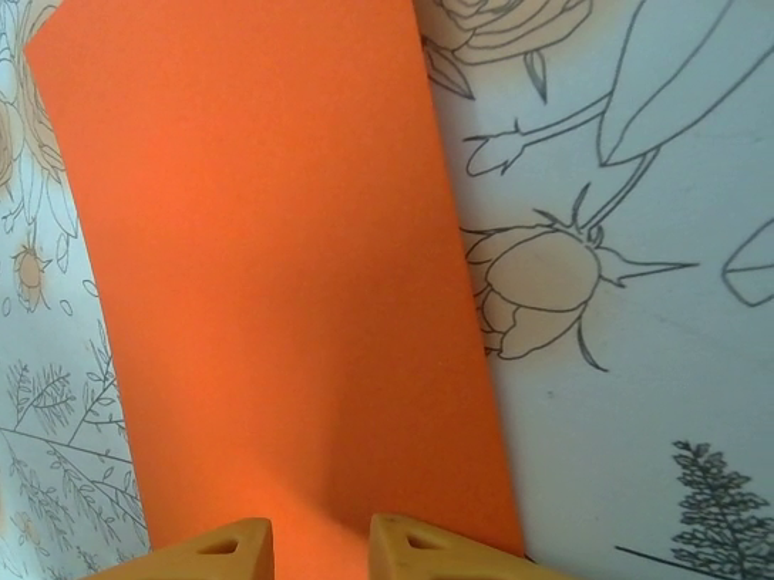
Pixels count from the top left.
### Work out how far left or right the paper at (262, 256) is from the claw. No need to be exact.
1 cm to the left

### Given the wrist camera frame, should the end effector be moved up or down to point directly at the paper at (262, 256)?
up

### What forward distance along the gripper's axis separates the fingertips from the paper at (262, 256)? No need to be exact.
2 cm

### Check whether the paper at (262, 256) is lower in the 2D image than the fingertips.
no

